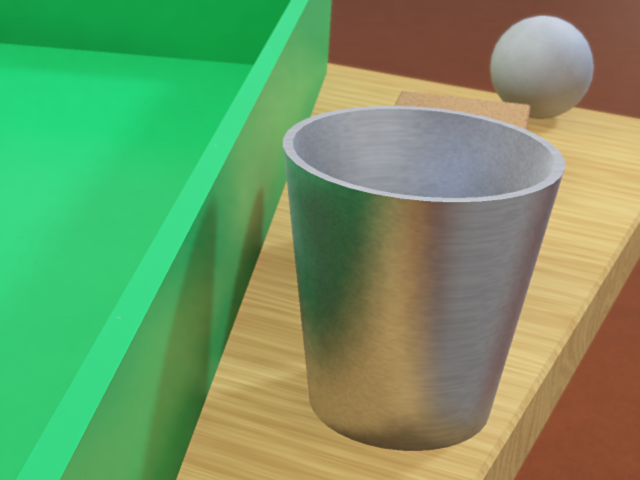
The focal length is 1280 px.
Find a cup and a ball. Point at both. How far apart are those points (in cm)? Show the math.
Cup: at (413, 264), depth ≈ 36.3 cm
Ball: at (542, 66), depth ≈ 68.6 cm
Offset across the image ≈ 13.7 cm
Depth offset = 68.6 - 36.3 = 32.3 cm
Straight-line distance = √(offset across the image² + depth offset²) = √(13.7² + 32.3²) = 35.1 cm
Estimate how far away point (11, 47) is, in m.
0.782
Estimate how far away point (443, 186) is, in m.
0.432
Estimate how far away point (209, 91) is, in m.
0.723
